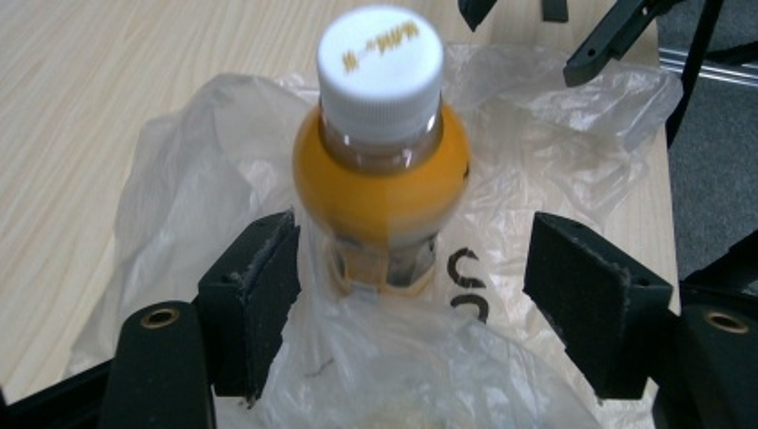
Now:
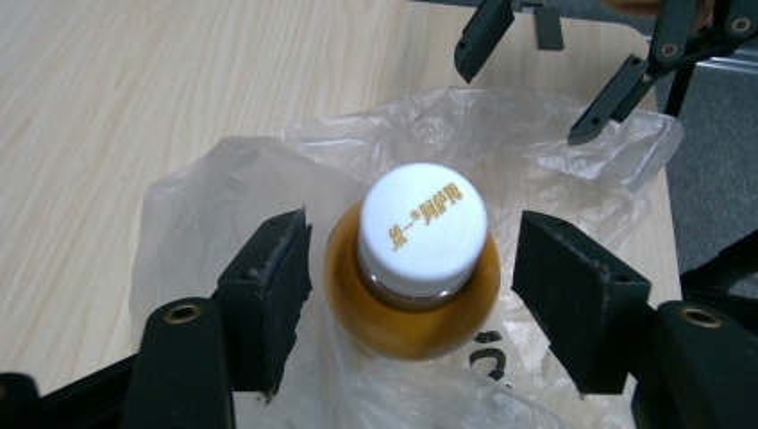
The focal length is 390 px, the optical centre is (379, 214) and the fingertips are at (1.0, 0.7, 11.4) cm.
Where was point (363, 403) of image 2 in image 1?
[336, 326]
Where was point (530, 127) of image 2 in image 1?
[526, 81]
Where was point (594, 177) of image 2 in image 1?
[587, 129]
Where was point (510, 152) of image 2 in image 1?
[504, 102]
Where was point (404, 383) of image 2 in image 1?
[380, 312]
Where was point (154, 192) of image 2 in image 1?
[150, 128]
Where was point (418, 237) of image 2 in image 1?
[371, 61]
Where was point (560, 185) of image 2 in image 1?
[555, 145]
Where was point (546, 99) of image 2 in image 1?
[544, 55]
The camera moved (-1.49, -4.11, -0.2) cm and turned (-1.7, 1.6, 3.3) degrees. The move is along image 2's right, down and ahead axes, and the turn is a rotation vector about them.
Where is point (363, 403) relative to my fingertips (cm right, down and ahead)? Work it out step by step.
Match in image 1: (336, 326)
Lens distortion: small
Corrected for the turn = (336, 326) rotated by (1.7, -1.6, -3.3) degrees = (332, 317)
Disparity in y = 317 − 403 = -86 px
Pixels from centre = 317 − 214 = 103 px
Depth = (focal length × move down − pixels from centre × move ahead) ÷ disparity = (390 × (-4.11) − 103 × (-0.2)) ÷ (-86) = (-1602.9 − (-20.6)) ÷ (-86) = -1582.3 ÷ (-86) = 18.4 cm
Right of the camera = (x − centre x) × depth ÷ focal length = (363 − 379) × 18.4 ÷ 390 = -0.8 cm
Down from the camera = (y − centre y) × depth ÷ focal length = (403 − 214) × 18.4 ÷ 390 = 8.9 cm
From the fingertips = (right, down, depth) − fingertips = (-0.8, 8.9, 18.4) − (1.0, 0.7, 11.4) = (-1.8, 8.2, 7.0) cm
Between the fingers? no
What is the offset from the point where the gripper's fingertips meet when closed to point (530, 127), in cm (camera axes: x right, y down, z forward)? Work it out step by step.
Match in image 1: (526, 81)
Lens distortion: small
Corrected for the turn = (526, 81) rotated by (1.7, -1.6, -3.3) degrees = (507, 61)
Disparity in y = 61 − 127 = -66 px
Pixels from centre = 61 − 214 = -153 px
Depth = (focal length × move down − pixels from centre × move ahead) ÷ disparity = (390 × (-4.11) − (-153) × (-0.2)) ÷ (-66) = (-1602.9 − 30.6) ÷ (-66) = -1633.5 ÷ (-66) = 24.8 cm
Right of the camera = (x − centre x) × depth ÷ focal length = (530 − 379) × 24.8 ÷ 390 = 9.6 cm
Down from the camera = (y − centre y) × depth ÷ focal length = (127 − 214) × 24.8 ÷ 390 = -5.5 cm
From the fingertips = (right, down, depth) − fingertips = (9.6, -5.5, 24.8) − (1.0, 0.7, 11.4) = (8.6, -6.2, 13.4) cm
Between the fingers? no
